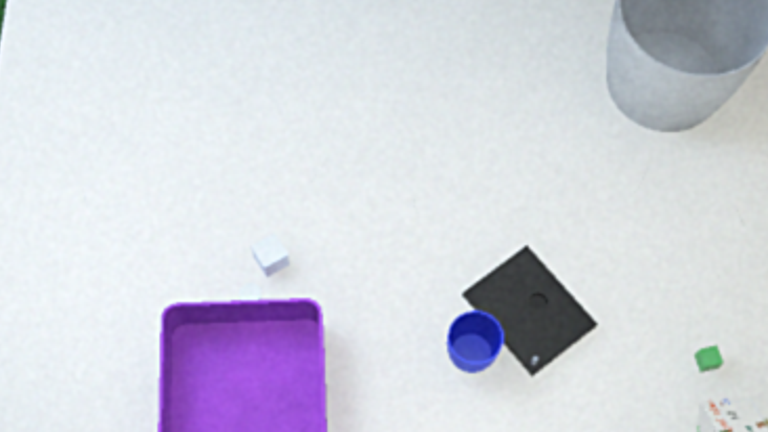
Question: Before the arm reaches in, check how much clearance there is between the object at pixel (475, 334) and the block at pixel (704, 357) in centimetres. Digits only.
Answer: 19.5

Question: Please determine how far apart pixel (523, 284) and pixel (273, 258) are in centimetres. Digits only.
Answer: 24.8

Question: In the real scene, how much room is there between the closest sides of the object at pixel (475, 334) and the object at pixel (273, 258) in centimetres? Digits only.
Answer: 17.6

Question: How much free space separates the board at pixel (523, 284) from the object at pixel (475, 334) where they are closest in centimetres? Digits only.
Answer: 1.0

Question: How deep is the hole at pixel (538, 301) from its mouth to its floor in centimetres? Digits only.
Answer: 0.6

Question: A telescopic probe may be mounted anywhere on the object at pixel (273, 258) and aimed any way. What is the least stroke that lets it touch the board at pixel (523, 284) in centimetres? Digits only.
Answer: 17.5

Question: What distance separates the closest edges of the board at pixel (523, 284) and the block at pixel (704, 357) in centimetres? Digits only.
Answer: 9.9

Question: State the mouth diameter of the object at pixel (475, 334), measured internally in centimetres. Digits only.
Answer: 5.0

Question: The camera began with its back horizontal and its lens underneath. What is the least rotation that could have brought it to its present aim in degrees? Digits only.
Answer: 26

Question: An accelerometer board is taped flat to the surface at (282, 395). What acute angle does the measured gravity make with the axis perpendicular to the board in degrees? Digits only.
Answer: 0

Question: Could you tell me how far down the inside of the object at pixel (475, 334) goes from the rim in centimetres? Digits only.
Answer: 4.5

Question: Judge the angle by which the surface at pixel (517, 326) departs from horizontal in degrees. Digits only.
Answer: 0

